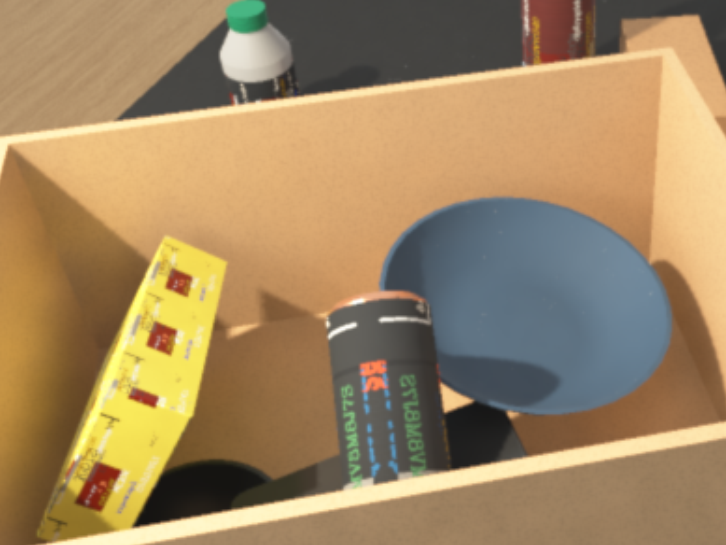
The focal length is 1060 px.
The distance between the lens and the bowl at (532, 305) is 63.3 centimetres.
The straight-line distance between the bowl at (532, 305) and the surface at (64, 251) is 29.2 centimetres.
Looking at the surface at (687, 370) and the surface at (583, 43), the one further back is the surface at (583, 43).
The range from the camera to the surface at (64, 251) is 69.2 centimetres.
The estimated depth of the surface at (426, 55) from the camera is 99.6 centimetres.
